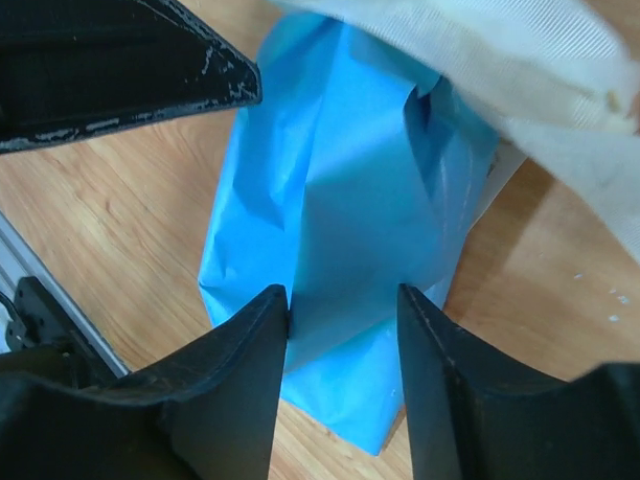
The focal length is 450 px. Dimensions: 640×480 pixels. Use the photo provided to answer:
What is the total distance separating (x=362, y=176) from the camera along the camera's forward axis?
115 mm

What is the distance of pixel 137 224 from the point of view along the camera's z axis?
1.007ft

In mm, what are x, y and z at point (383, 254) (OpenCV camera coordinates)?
(19, 4, 136)

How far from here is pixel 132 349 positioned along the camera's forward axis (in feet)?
1.03

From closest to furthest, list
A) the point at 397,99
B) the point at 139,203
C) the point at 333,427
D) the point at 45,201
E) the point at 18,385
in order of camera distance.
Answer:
the point at 18,385, the point at 397,99, the point at 333,427, the point at 139,203, the point at 45,201

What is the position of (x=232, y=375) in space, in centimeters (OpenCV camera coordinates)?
(-1.5, 2.4, 7.9)

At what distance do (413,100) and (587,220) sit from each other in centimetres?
8.4

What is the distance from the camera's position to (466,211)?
153 millimetres

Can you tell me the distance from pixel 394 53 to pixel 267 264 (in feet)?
0.29

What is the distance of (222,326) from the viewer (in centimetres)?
10.6

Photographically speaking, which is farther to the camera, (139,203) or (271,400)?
(139,203)

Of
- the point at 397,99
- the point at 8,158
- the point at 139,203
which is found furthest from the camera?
the point at 8,158

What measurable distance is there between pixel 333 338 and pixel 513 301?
0.235 feet

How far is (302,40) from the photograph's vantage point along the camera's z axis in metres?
0.15

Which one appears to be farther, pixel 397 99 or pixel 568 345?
pixel 568 345

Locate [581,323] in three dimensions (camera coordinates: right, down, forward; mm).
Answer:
(95, 30, 156)

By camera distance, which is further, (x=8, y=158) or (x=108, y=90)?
(x=8, y=158)

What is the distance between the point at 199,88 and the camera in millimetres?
138

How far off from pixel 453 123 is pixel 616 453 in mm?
124

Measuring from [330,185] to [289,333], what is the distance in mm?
59

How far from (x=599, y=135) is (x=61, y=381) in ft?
1.15

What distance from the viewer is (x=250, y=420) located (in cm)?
9.1

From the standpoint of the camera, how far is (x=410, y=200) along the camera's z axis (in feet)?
0.41
